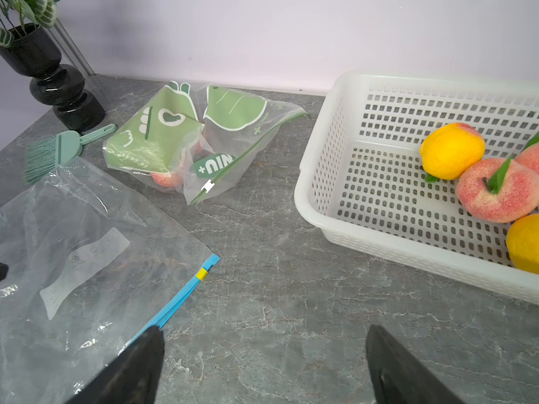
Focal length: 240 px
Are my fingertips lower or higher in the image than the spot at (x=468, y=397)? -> In the image, the fingertips appear higher than the spot at (x=468, y=397).
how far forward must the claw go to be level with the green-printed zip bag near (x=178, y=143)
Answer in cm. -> About 31.7 cm, forward only.
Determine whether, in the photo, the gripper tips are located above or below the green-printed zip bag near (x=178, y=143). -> The gripper tips appear below the green-printed zip bag near (x=178, y=143) in the photo.
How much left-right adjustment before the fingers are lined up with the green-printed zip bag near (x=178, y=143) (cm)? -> Roughly 13.7 cm left.
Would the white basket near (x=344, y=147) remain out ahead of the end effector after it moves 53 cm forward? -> no
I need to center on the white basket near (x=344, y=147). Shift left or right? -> The answer is right.
